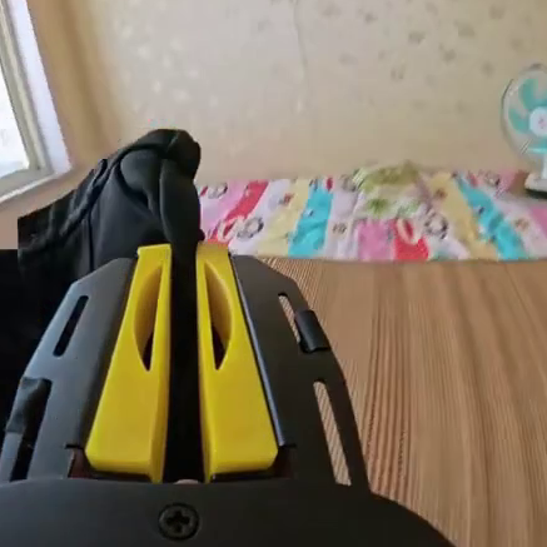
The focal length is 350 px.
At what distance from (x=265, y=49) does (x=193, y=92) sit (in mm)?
434

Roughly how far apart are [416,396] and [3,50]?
235.3 centimetres

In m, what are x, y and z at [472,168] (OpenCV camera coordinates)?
(0.925, -0.447, 1.471)

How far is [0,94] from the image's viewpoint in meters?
1.374

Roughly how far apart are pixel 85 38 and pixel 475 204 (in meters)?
2.126

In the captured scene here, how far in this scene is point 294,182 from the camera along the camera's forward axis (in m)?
1.668

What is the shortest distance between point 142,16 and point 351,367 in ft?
6.075

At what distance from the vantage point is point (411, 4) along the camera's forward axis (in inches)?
46.25

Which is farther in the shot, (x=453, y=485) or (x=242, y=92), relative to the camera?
(x=242, y=92)

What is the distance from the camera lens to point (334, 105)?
1492mm

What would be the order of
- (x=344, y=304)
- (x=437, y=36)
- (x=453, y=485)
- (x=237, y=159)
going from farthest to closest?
(x=237, y=159)
(x=437, y=36)
(x=344, y=304)
(x=453, y=485)

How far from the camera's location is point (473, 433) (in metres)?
0.507

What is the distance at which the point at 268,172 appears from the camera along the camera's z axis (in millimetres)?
1737

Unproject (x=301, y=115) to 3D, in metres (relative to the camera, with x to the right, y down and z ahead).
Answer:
(0.152, -0.718, 1.552)

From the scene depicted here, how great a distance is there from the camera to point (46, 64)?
4.665 ft

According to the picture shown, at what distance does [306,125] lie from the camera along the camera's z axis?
1570 mm

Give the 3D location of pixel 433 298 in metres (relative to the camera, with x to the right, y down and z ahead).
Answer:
(0.388, 0.062, 0.827)

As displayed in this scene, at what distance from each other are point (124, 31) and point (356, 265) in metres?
1.679

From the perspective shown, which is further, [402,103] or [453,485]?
[402,103]

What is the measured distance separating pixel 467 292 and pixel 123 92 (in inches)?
73.85

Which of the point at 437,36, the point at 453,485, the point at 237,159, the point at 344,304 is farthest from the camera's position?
the point at 237,159

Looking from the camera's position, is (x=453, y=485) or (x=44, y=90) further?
(x=44, y=90)

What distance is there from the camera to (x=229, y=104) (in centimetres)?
160.2
